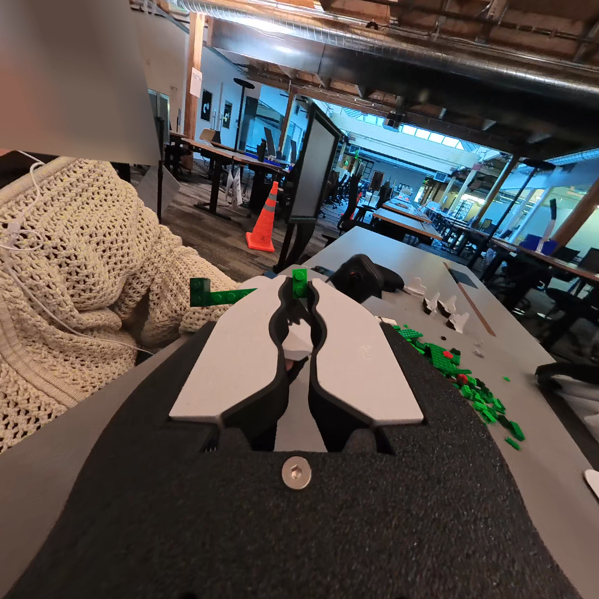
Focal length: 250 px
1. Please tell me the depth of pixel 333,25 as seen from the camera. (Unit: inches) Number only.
145.1
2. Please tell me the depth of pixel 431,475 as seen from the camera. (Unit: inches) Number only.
2.0
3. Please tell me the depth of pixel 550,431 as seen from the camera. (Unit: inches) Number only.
15.0
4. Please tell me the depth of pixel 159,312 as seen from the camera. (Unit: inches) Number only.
14.0
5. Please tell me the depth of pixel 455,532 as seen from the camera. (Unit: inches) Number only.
1.7
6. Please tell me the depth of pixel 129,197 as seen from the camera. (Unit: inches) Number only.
12.4
